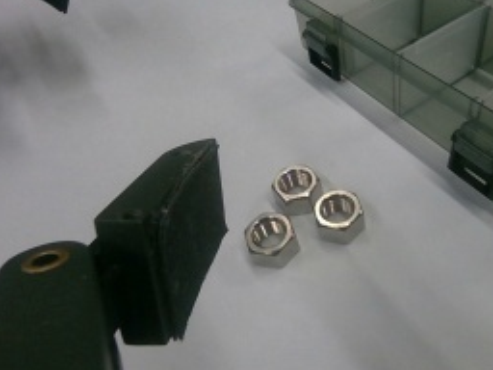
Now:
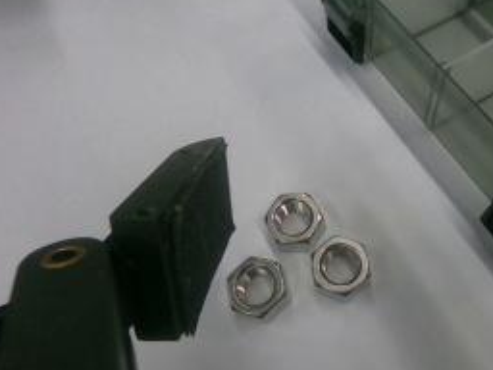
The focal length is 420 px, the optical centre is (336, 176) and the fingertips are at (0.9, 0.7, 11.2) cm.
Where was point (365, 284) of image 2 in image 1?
[360, 223]
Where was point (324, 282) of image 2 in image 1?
[326, 222]
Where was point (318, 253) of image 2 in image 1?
[319, 201]
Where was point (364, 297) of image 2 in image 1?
[361, 238]
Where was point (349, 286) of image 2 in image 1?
[347, 221]
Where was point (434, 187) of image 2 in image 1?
[409, 156]
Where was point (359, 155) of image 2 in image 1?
[344, 140]
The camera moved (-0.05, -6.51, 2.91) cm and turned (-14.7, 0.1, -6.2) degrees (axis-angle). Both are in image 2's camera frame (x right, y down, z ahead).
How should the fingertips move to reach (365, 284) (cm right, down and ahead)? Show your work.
In image 1: (360, 223)
Lens distortion: small
Without the rotation = (360, 223) rotated by (14.7, -0.1, 6.2) degrees = (360, 117)
Disparity in y = 117 - 284 = -167 px
Pixels from centre = 117 - 176 = -59 px
Depth = (focal length × move down - pixels from centre × move ahead) / disparity = (420 × (-6.51) - (-59) × 2.91) / (-167) = (-2734.2 - (-171.69)) / (-167) = -2562.51 / (-167) = 15.3 cm
Right of the camera = (x - centre x) × depth / focal length = (365 - 336) × 15.3 / 420 = 1.1 cm
Down from the camera = (y - centre y) × depth / focal length = (284 - 176) × 15.3 / 420 = 3.9 cm
Offset = (right, down, depth) - fingertips = (1.1, 3.9, 15.3) - (0.9, 0.7, 11.2) = (0.2, 3.2, 4.1) cm
Is that point where the fingertips would close? no
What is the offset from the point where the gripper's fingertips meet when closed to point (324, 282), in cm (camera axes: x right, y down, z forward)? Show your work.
In image 1: (326, 222)
Lens distortion: small
Without the rotation = (326, 222) rotated by (14.7, -0.1, 6.2) degrees = (326, 112)
Disparity in y = 112 - 282 = -170 px
Pixels from centre = 112 - 176 = -64 px
Depth = (focal length × move down - pixels from centre × move ahead) / disparity = (420 × (-6.51) - (-64) × 2.91) / (-170) = (-2734.2 - (-186.24)) / (-170) = -2547.96 / (-170) = 15.0 cm
Right of the camera = (x - centre x) × depth / focal length = (324 - 336) × 15.0 / 420 = -0.4 cm
Down from the camera = (y - centre y) × depth / focal length = (282 - 176) × 15.0 / 420 = 3.8 cm
Offset = (right, down, depth) - fingertips = (-0.4, 3.8, 15.0) - (0.9, 0.7, 11.2) = (-1.3, 3.1, 3.8) cm
Is that point where the fingertips would close? no
